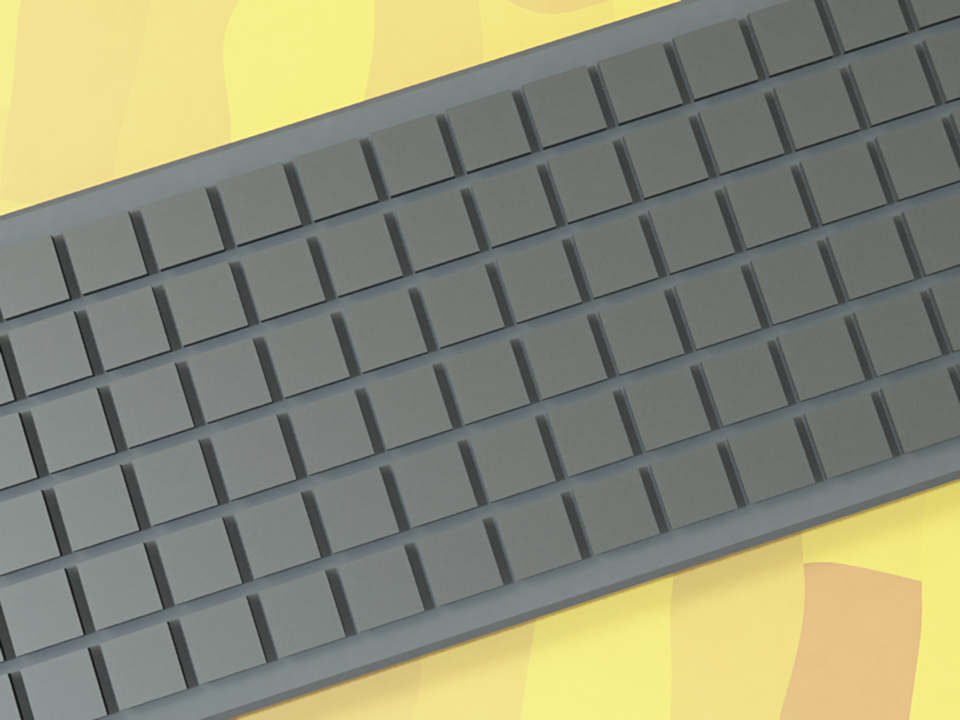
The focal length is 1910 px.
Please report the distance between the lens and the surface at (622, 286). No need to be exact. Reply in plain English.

Roughly 45 cm from the viewpoint.

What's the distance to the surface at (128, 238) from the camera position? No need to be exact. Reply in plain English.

Depth: 45 cm.

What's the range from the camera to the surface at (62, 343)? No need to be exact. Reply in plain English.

About 45 cm.

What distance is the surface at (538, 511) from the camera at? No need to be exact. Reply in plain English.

44 cm from the camera.

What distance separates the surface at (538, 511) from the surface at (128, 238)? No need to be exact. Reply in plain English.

approx 12 cm

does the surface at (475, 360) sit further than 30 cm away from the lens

yes

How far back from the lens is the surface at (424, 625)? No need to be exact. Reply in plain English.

Around 44 cm.

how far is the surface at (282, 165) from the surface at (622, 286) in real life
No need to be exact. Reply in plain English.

Close to 9 cm.

